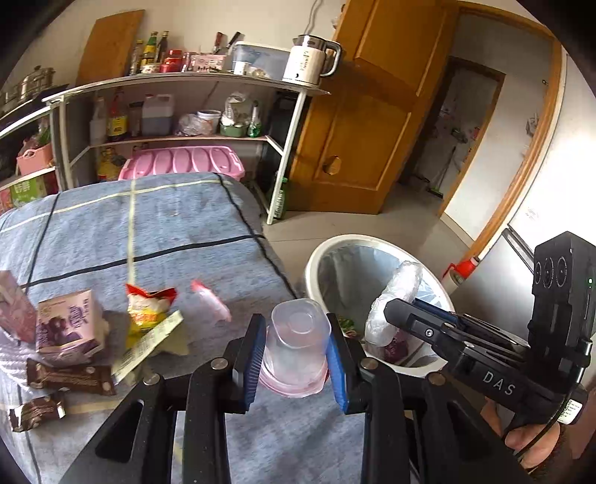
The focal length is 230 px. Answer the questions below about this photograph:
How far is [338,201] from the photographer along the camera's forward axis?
1423 mm

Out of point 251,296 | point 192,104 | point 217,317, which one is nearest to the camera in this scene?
point 217,317

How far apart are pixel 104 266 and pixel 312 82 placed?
0.910m

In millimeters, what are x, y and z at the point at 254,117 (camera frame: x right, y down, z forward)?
(-210, -735, 1000)

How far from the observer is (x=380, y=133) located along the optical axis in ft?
3.758

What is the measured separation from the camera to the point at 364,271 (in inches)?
15.44

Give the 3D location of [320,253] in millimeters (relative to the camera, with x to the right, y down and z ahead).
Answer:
(33, -10, 307)

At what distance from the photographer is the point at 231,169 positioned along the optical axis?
884mm

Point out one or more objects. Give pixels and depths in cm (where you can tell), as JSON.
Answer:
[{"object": "carton", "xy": [69, 324]}, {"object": "cloth-covered table", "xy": [179, 230], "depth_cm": 26.3}, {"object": "clear plastic cup", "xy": [298, 346]}]

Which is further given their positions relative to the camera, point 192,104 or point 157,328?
point 192,104

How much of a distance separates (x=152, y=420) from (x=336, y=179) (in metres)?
1.393

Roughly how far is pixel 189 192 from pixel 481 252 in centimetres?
132.4

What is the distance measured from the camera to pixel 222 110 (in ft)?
3.340

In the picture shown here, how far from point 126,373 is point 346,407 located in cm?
14.5

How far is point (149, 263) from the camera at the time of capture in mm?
218

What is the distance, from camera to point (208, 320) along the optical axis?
0.632 feet

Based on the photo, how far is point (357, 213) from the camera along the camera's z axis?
5.163 feet

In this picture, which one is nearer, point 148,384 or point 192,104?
point 148,384
